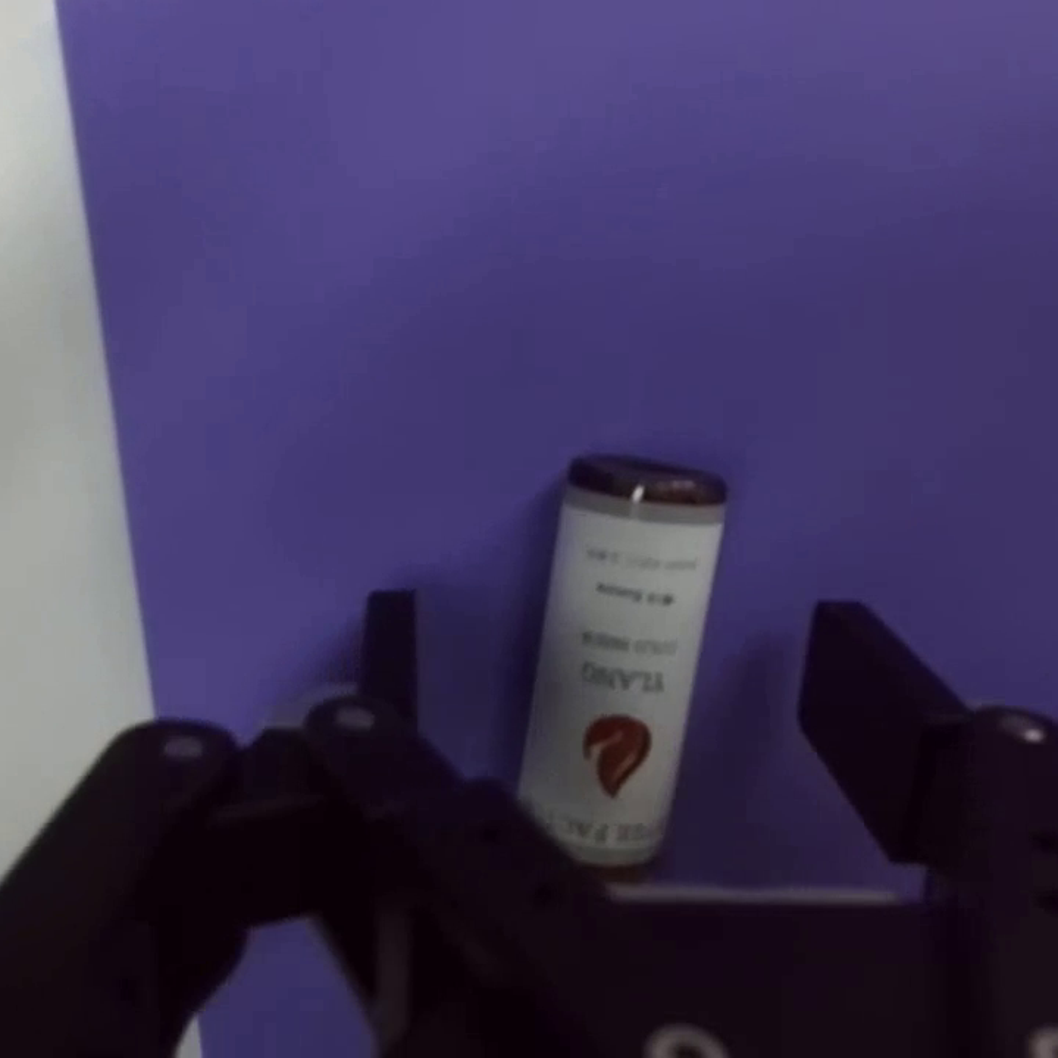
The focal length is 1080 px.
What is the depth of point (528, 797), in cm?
16.8
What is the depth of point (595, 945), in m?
0.08
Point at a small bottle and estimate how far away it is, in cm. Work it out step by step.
Location: (622, 678)
Endpoints: (540, 649), (693, 677)
Span in pixels = √((693 - 540)² + (677 - 649)²) = 156 px
Real span ≈ 2.3 cm
Distance from the camera = focal length · real span / span in pixels = 1080 · 2.3 / 156 = 15.9 cm
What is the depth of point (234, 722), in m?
0.18
